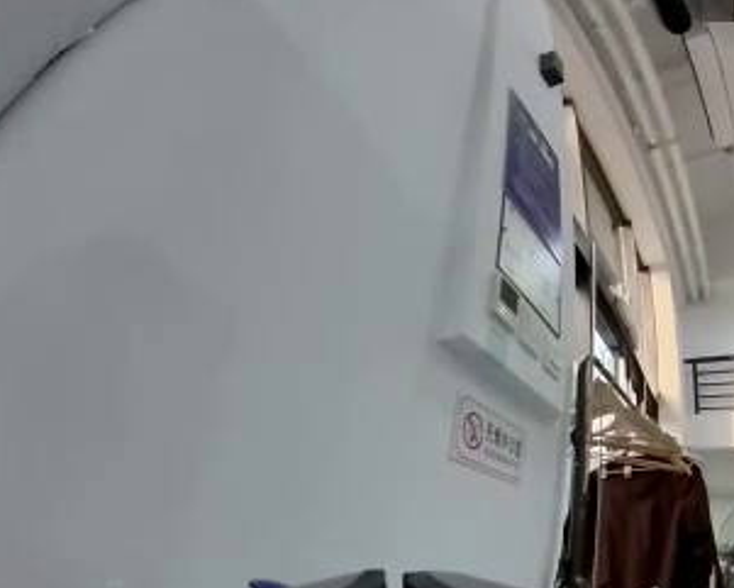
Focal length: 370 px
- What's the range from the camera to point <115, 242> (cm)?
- In this image, the depth of point <115, 242> is roughly 31.4cm.
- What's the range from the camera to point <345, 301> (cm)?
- In this image, the depth of point <345, 301> is roughly 47.8cm.
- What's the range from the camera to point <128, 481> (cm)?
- In this image, the depth of point <128, 481> is roughly 25.7cm.
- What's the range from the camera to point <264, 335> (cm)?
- In this image, the depth of point <264, 335> is roughly 39.0cm.
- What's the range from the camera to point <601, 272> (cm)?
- In this image, the depth of point <601, 272> is roughly 230.9cm.
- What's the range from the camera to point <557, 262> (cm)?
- In this image, the depth of point <557, 262> is roughly 91.4cm.
